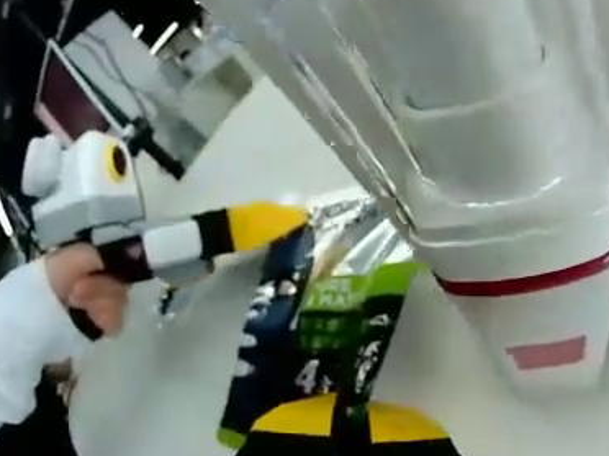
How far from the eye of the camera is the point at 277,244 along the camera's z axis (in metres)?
0.22

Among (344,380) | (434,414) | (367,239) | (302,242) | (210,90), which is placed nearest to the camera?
(434,414)

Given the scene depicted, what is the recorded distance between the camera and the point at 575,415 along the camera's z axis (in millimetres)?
69

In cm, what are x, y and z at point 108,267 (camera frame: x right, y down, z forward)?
(-12.2, 2.3, 18.9)

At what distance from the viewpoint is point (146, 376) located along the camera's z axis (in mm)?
253

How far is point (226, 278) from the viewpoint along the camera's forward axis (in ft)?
0.84

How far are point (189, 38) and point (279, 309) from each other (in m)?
4.96

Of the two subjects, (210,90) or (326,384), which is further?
(210,90)

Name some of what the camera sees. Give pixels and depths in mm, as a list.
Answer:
- dark blue pack [262,352]: 172 mm
- green pack [356,303]: 153 mm

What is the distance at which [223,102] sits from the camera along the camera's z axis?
11.177ft

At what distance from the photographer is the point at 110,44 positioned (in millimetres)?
3418

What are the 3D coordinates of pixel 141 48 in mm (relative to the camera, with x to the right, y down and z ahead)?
(-2160, -2286, 3669)

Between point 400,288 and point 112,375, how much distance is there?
328 millimetres

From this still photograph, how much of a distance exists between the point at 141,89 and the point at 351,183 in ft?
13.94

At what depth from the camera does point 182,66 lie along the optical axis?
11.895 feet

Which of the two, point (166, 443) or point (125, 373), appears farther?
point (125, 373)

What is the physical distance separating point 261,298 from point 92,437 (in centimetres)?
27.8

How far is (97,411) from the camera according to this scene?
0.29 m
